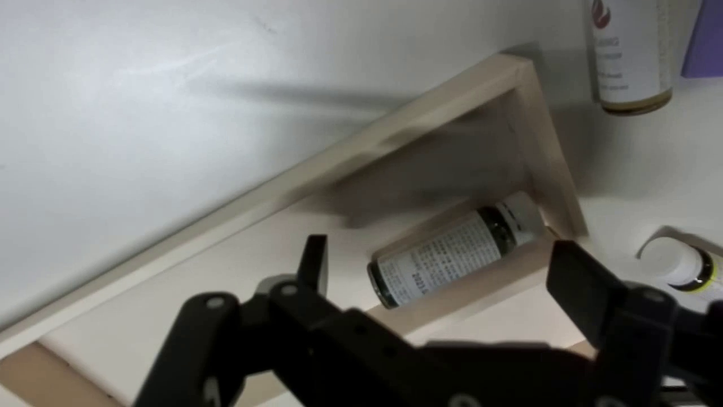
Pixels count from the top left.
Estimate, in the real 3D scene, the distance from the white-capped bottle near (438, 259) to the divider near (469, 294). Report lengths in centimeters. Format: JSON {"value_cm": 2.8}
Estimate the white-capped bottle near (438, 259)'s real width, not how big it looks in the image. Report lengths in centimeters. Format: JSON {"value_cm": 2.3}
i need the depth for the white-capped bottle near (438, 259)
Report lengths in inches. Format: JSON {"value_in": 7.1}
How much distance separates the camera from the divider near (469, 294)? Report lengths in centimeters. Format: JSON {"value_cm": 19.4}
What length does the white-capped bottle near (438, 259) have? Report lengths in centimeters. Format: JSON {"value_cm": 8.0}
